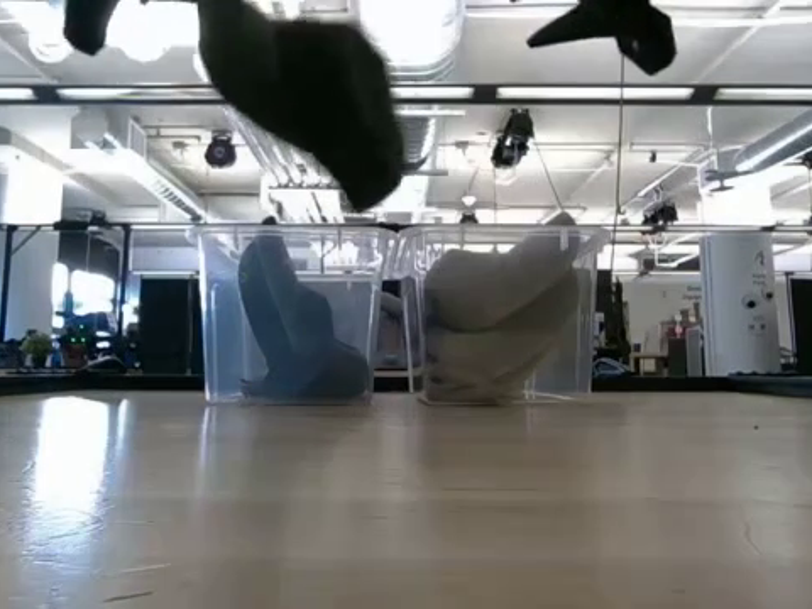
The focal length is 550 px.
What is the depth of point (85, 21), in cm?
42.2
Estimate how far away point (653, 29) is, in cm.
42.4
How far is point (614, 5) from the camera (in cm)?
41.8
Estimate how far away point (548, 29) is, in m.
0.434
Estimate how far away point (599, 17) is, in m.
0.416
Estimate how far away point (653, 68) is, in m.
0.444
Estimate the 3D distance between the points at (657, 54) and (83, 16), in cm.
44.5
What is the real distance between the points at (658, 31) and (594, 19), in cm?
5.2
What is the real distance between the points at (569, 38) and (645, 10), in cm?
6.7
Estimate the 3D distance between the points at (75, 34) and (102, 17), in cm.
2.7
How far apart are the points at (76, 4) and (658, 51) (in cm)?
45.0
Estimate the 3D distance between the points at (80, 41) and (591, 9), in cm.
40.0
